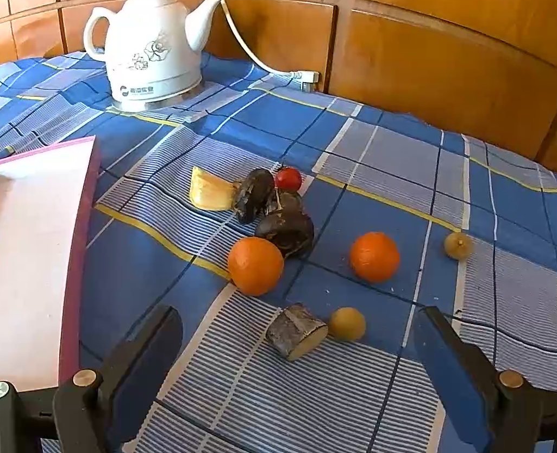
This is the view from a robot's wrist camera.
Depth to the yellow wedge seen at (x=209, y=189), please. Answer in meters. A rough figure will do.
0.29 meters.

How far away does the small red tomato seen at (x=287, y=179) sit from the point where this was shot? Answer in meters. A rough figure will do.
0.32 meters.

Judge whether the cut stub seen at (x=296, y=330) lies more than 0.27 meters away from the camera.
No.

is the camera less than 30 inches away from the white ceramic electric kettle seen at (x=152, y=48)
Yes.

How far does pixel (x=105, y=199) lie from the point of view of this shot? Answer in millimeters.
299 millimeters.

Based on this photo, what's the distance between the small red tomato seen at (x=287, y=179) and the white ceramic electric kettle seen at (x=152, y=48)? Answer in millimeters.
270 millimeters.

